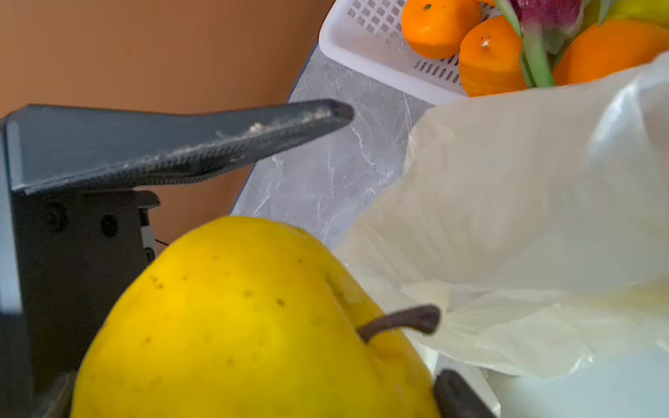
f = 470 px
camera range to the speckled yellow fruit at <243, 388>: 0.07 meters
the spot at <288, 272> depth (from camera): 0.08 meters
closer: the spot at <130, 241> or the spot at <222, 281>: the spot at <222, 281>
